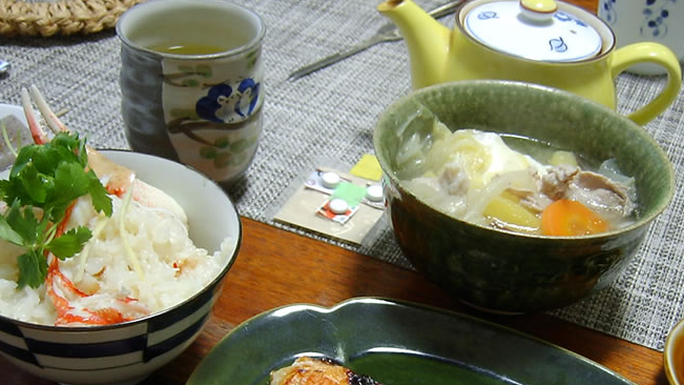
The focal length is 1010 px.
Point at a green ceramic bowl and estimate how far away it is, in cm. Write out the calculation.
Pixel: (502, 250)
Edge pixels: (385, 187), (666, 204)
Size in pixels = sqrt((666 - 385)^2 + (204 - 187)^2) = 282 px
Physical size ≈ 12.4 cm
Distance = focal length * physical size / size in pixels = 1010 * 12.4 / 282 = 44.4 cm
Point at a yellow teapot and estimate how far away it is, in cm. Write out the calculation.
Pixel: (529, 48)
Edge pixels: (377, 8), (680, 74)
Size in pixels = sqrt((680 - 377)^2 + (74 - 8)^2) = 310 px
Physical size ≈ 16.6 cm
Distance = focal length * physical size / size in pixels = 1010 * 16.6 / 310 = 54.1 cm
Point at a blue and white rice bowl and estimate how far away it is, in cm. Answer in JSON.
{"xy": [111, 340], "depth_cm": 36.9}
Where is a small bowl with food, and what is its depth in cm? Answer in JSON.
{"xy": [88, 259], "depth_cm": 39.9}
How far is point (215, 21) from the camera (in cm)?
52.7
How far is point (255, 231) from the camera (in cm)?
51.6
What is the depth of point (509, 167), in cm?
47.5
